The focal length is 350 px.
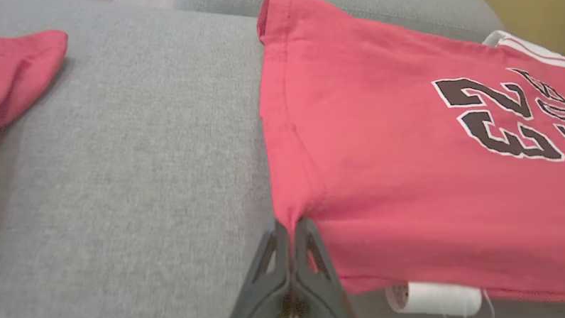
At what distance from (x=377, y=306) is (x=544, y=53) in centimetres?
35.1

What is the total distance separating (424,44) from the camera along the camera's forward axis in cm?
31.3

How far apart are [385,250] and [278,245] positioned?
0.143 feet

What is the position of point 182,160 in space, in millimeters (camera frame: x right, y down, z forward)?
(-54, 1, 189)

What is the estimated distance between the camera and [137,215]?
160 millimetres

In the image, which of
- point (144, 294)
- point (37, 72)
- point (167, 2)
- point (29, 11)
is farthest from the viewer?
point (167, 2)

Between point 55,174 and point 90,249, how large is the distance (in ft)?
0.161

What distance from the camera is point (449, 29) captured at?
562mm

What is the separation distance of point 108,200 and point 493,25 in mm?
674

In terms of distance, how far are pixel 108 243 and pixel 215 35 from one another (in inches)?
8.34

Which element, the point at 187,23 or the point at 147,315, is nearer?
the point at 147,315

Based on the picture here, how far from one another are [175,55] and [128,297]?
18.8cm

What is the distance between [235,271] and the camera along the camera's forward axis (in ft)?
0.486

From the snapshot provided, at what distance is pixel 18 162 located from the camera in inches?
6.82

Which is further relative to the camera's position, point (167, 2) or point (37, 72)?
point (167, 2)

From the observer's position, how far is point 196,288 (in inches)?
5.53

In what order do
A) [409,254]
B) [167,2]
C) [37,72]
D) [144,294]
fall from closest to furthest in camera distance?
[409,254]
[144,294]
[37,72]
[167,2]

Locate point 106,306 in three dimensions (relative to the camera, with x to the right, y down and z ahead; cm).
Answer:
(-6.9, 5.8, 13.0)

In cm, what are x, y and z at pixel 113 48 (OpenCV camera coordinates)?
(-12.3, -8.0, 26.4)

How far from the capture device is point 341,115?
0.209 m

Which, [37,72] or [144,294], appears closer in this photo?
[144,294]

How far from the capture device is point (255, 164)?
194 millimetres

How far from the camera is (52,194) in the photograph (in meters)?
0.163
